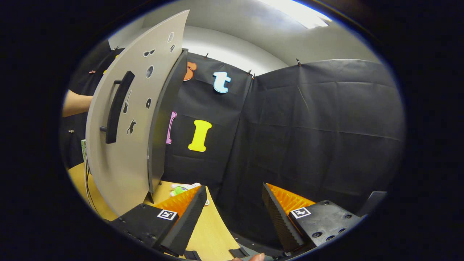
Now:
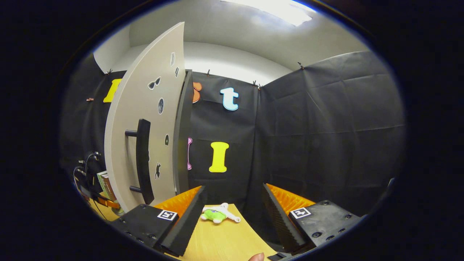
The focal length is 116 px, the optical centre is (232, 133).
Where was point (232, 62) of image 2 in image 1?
[233, 49]
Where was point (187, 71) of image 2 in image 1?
[183, 49]
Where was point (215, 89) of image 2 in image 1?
[209, 71]
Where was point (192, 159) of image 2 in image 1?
[173, 134]
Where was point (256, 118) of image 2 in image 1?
[243, 105]
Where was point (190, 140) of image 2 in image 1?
[174, 114]
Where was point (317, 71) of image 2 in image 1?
[313, 69]
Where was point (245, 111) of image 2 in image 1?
[235, 96]
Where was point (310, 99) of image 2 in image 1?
[300, 93]
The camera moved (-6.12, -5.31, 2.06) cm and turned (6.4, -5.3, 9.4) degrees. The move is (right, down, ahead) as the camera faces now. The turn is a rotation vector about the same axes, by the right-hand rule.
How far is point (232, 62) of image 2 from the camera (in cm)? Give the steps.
In image 1: (233, 49)
Lens distortion: too large to triangulate
Depth: about 127.2 cm
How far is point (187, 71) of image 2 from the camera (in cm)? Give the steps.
In image 1: (183, 49)
Lens distortion: too large to triangulate
Depth: about 45.5 cm
